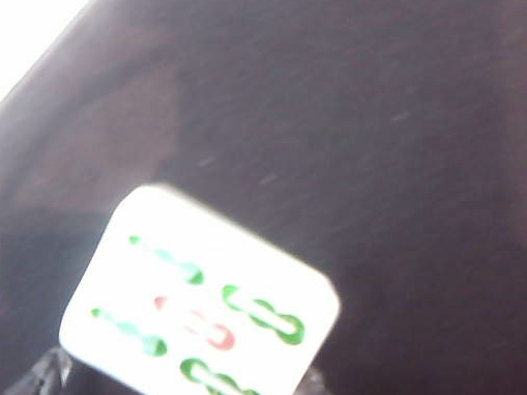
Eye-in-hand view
Input: Tell me the distance from the viewpoint to the sixth tile at pixel <199, 307>.
Output: 0.086 meters
Input: What would it take, sideways and vertically, for the arm to point at the sixth tile at pixel <199, 307>?
Output: right: 0.006 meters and up: 0.018 meters
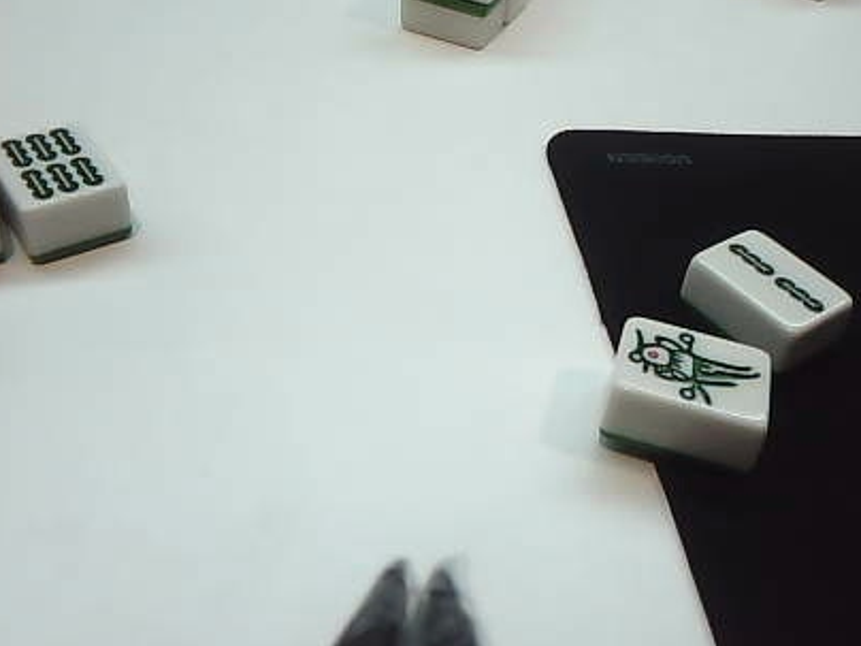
Input: Tell me the distance from the viewpoint to the bird tile.
Output: 0.263 meters
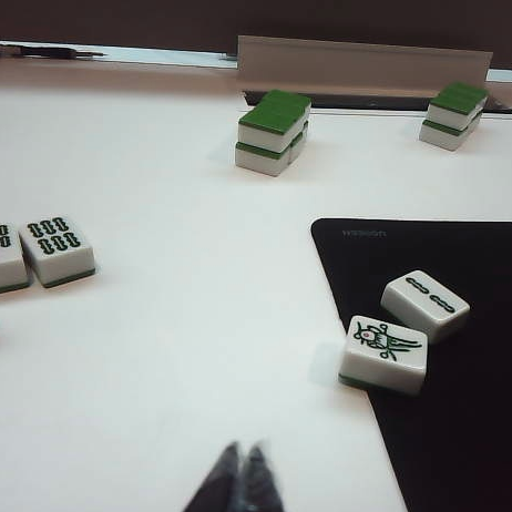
Input: Tell me the distance from the viewpoint to the stacked tiles at pixel <273, 130>.
Output: 0.447 meters
